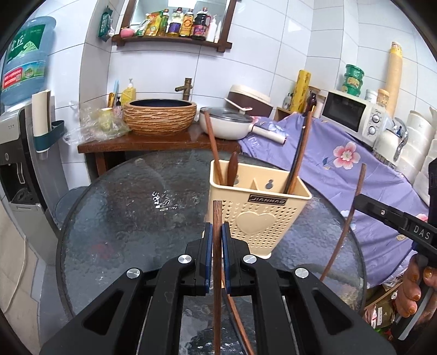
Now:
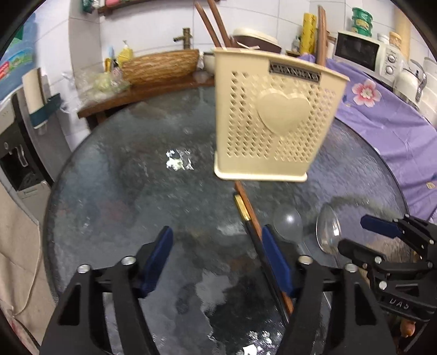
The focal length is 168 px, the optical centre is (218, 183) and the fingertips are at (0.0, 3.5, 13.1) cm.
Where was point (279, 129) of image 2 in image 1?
[250, 232]
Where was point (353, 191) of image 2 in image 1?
[318, 252]
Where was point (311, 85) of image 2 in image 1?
[278, 207]
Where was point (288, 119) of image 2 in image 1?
[257, 227]
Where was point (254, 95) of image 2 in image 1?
[235, 214]
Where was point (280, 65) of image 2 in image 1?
[258, 197]
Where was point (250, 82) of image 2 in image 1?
[234, 207]
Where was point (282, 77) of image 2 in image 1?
[257, 204]
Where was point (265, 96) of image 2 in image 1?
[242, 214]
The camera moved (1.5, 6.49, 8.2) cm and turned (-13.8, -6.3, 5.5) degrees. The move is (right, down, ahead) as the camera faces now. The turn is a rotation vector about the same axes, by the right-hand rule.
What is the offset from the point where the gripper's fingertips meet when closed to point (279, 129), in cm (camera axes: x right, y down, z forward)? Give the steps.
In image 1: (250, 232)
Lens distortion: too large to triangulate
Depth by eye ≈ 16.2 cm
Right of the camera ≈ 6.5 cm
Down from the camera ≈ -5.7 cm
From the fingertips = (right, down, depth) - fingertips = (6.5, -5.7, 16.2) - (0.0, 3.5, 13.1) = (6.5, -9.2, 3.1) cm
Would closing now pinch that exact spot? no
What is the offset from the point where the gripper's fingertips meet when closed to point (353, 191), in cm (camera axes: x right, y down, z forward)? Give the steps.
In image 1: (318, 252)
Lens distortion: too large to triangulate
Depth by eye ≈ 21.1 cm
Right of the camera ≈ 22.3 cm
Down from the camera ≈ 1.3 cm
From the fingertips = (right, down, depth) - fingertips = (22.3, 1.3, 21.1) - (0.0, 3.5, 13.1) = (22.3, -2.2, 8.0) cm
Would closing now pinch that exact spot? no
